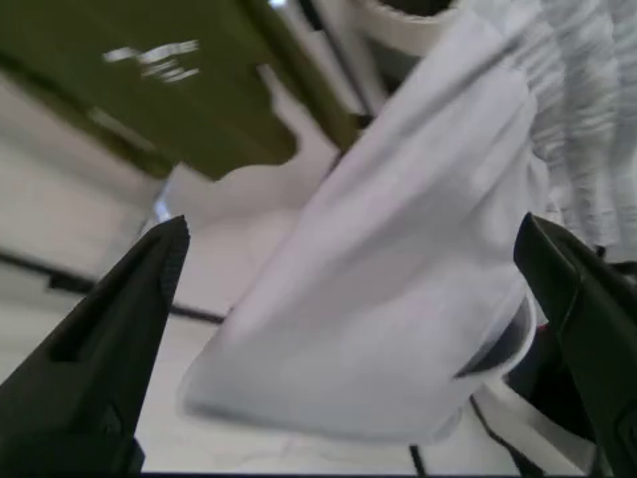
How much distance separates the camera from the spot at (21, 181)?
The scene depth at the spot at (21, 181) is 1.30 m.
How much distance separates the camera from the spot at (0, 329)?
The scene depth at the spot at (0, 329) is 1.35 m.
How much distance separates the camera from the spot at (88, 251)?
The scene depth at the spot at (88, 251) is 1.55 m.
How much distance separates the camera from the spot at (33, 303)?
The scene depth at the spot at (33, 303) is 1.39 m.
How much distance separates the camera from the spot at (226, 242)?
The scene depth at the spot at (226, 242) is 1.51 m.
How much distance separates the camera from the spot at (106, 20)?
The scene depth at the spot at (106, 20) is 0.61 m.
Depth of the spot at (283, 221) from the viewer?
The camera sees the spot at (283, 221) at a depth of 1.44 m.
